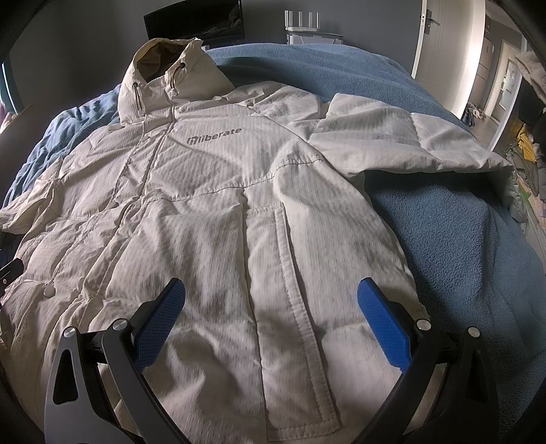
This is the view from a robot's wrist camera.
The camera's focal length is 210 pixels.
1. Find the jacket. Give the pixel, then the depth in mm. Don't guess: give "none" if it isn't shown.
(212, 204), 187 millimetres
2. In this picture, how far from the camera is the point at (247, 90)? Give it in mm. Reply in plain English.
It's roughly 309 millimetres from the lens.
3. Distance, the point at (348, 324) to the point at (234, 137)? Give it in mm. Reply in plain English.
It comes to 227 millimetres.
